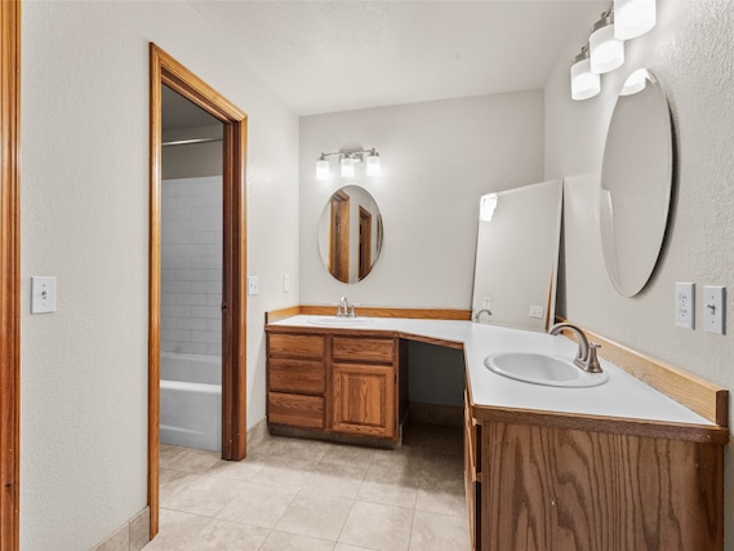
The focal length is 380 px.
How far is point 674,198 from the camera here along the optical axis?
3.80ft

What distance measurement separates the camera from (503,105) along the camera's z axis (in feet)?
9.38

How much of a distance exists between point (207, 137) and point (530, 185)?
269cm

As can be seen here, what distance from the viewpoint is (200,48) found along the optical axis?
1.97 m

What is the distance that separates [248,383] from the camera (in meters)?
2.44

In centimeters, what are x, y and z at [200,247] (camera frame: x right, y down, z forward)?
(-149, -25, 335)

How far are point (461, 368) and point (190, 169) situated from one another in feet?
9.50

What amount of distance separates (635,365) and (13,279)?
204cm

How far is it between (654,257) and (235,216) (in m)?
2.06

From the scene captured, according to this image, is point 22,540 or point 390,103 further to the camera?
point 390,103

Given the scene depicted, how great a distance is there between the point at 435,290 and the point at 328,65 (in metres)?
1.75

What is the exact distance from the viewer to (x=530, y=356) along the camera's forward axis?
1686mm

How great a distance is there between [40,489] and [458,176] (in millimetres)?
2877

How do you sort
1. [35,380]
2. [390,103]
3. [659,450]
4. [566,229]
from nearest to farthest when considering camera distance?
[659,450] < [35,380] < [566,229] < [390,103]

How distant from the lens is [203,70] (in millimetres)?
2001

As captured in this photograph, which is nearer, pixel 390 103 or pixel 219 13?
pixel 219 13

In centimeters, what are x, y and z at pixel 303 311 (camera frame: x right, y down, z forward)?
(-54, 31, 323)

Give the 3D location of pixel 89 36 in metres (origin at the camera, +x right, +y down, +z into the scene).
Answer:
(-1.00, -0.86, 1.35)

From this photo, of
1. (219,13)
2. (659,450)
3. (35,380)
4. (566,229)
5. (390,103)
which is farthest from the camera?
(390,103)

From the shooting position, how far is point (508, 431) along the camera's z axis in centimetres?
105

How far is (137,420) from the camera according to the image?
1577 millimetres

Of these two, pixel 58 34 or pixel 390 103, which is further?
pixel 390 103

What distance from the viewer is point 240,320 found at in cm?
232
